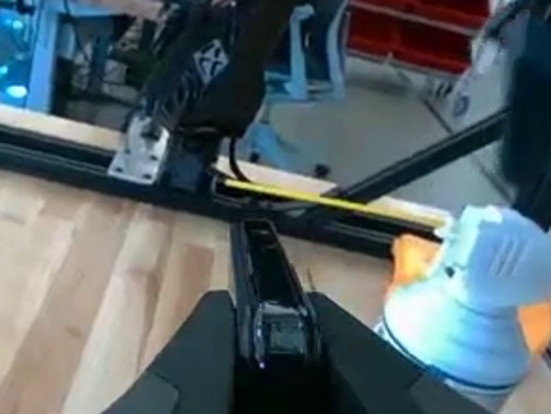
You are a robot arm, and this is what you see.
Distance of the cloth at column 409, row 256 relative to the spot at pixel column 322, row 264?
0.086 meters
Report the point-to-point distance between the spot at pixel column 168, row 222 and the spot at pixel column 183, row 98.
0.129 meters
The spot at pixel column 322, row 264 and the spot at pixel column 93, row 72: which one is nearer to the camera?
the spot at pixel column 322, row 264
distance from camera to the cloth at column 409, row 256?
0.631 meters
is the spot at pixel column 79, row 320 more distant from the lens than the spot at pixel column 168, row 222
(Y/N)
N
